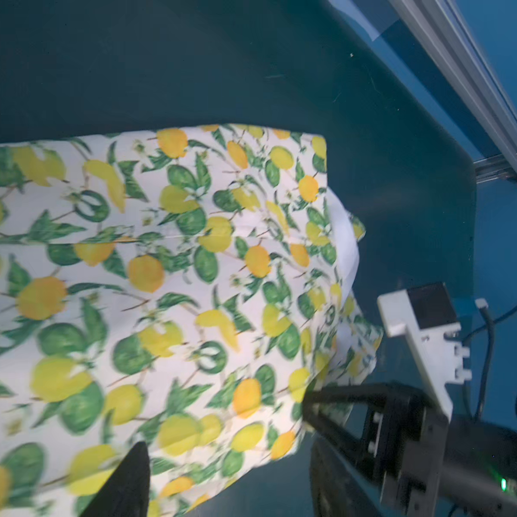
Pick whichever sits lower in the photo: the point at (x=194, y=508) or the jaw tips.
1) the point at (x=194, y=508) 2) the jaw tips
1
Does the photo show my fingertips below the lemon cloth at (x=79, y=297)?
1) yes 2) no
1
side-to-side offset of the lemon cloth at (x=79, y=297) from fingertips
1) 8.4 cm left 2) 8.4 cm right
1
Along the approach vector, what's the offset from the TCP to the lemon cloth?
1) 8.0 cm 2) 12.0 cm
1
